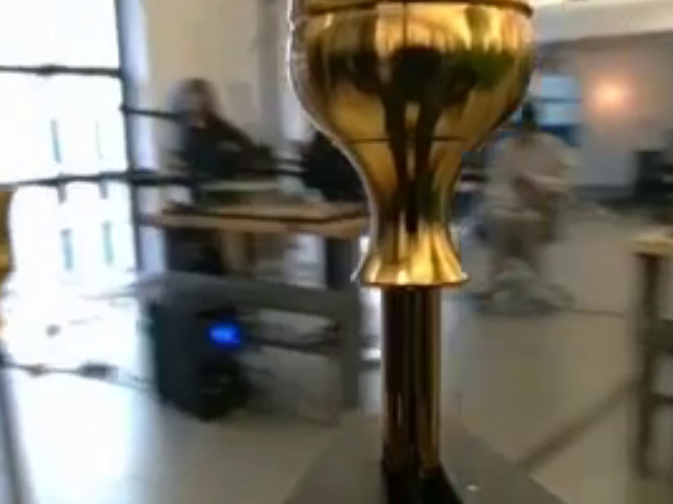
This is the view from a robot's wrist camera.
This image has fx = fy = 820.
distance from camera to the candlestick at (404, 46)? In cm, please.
Approximately 7 cm.

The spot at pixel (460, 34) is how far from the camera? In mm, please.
About 73 mm.

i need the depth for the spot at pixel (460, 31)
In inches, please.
About 3 in from the camera.

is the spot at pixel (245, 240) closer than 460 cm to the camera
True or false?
True.

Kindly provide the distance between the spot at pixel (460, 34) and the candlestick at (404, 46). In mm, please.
It comes to 5 mm.

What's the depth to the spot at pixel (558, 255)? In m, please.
About 5.19 m.

